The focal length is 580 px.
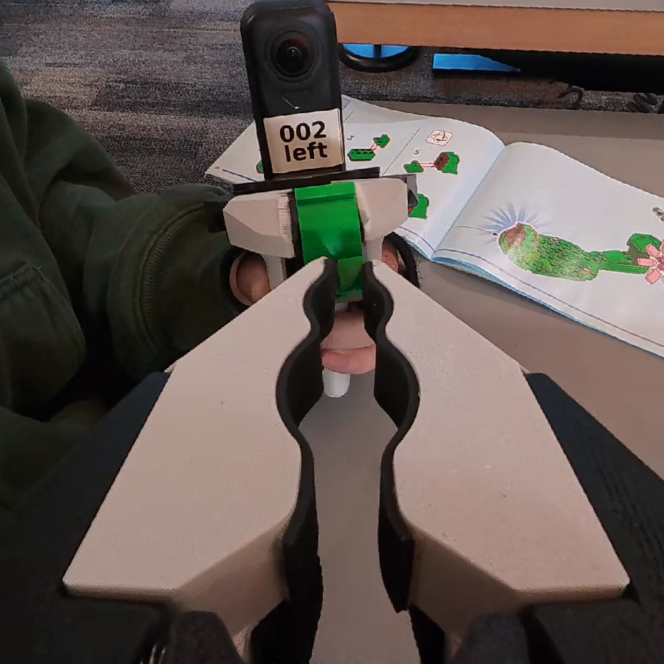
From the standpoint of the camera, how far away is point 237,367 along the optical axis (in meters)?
0.098

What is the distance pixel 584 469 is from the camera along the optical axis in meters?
0.078

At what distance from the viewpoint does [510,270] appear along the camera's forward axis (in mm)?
355

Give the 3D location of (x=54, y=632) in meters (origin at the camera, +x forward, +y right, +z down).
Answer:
(0.062, -0.029, 0.031)

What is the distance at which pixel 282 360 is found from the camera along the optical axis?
0.325 ft

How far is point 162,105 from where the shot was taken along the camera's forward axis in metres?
1.649

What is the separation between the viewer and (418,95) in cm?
84.6

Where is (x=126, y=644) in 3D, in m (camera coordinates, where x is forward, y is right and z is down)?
(0.061, -0.021, 0.032)

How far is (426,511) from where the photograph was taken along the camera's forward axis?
2.88 inches

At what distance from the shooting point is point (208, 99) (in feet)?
5.421

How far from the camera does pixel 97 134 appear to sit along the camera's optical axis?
1.604 m
